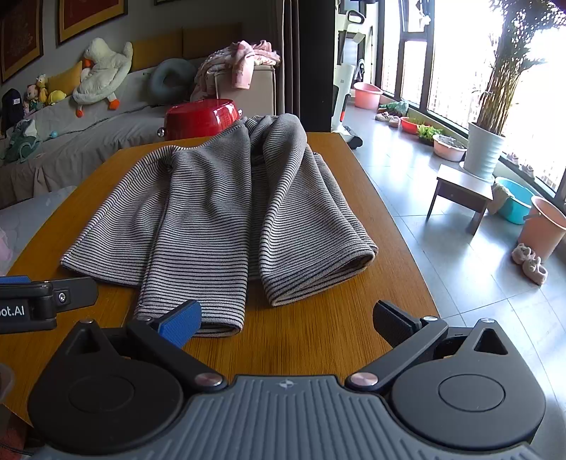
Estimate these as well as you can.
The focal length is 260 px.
Q: I'd like to know which is nearer the camera: the potted plant at [485, 149] or point [352, 321]. Tell me briefly.
A: Point [352, 321] is closer.
Q: What's the camera's distance to the small stool at [460, 191]? Tell me briefly.
A: It's about 108 cm away.
Q: how about point [186, 78], is it farther than 300 cm from the camera
A: no
Q: Work out whether the grey striped garment at [226, 212] or the red basin at [201, 117] is the more distant one. Tell me briefly.
A: Looks like the red basin.
